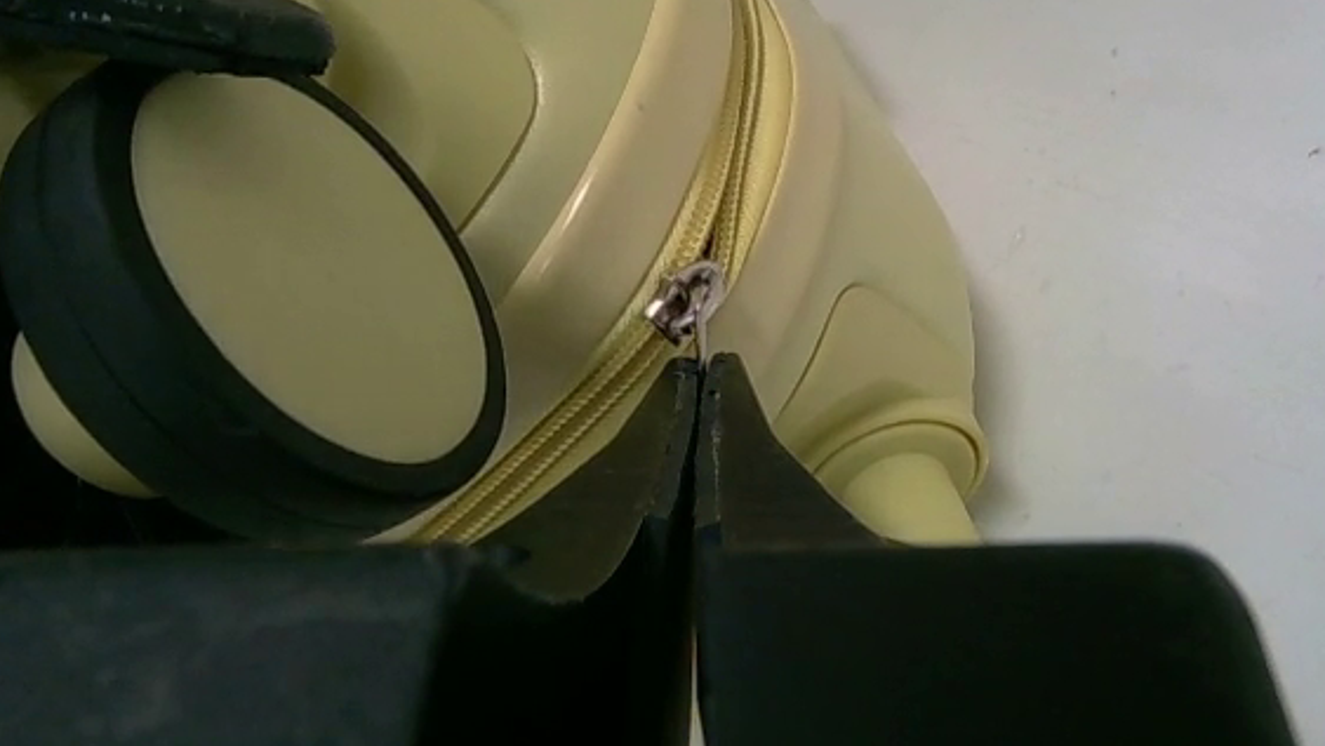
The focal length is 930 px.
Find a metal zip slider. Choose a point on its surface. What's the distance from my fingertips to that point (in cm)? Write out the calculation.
Where the fingertips would meet: pixel (711, 374), depth ≈ 14.9 cm
Metal zip slider: pixel (681, 300), depth ≈ 14.6 cm
Ahead = object depth - fingertip depth = 14.6 - 14.9 = -0.3 cm
Right of the fingertips ≈ -0.5 cm
Down from the fingertips ≈ -1.2 cm
Straight-line distance = sqrt(ahead^2 + right^2 + down^2) = sqrt((-0.3)^2 + (-0.5)^2 + (-1.2)^2) = 1.3 cm
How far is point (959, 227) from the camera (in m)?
0.29
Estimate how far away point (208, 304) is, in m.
0.09
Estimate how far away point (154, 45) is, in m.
0.08
